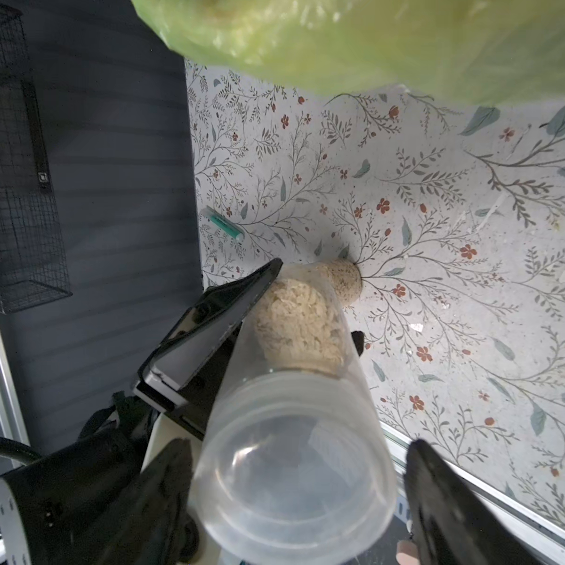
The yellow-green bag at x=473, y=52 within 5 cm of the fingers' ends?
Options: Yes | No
No
